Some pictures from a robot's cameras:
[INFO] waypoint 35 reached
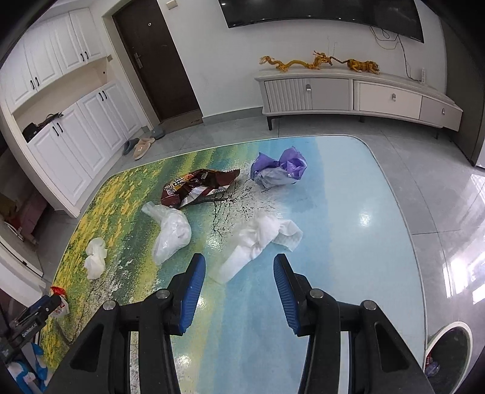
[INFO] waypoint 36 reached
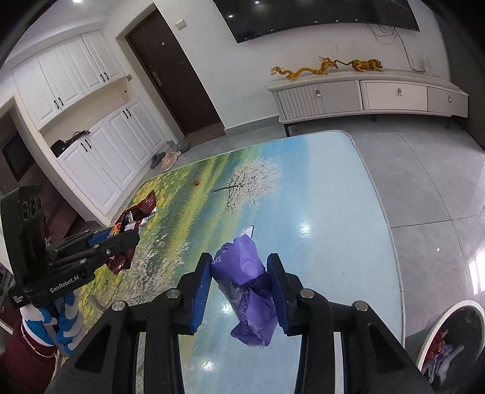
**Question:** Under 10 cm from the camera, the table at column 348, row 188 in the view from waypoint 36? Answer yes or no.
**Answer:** No.

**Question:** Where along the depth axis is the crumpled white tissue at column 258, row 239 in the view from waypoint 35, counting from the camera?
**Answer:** 16.1 cm.

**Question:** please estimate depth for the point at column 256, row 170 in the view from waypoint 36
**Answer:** 31.6 cm.

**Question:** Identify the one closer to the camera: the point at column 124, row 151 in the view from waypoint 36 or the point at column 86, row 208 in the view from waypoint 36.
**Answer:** The point at column 86, row 208 in the view from waypoint 36.

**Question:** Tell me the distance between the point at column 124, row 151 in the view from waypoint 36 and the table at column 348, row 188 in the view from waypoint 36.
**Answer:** 234.2 cm.

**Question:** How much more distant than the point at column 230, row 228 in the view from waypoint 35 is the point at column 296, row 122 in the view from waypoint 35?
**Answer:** 105.4 cm.

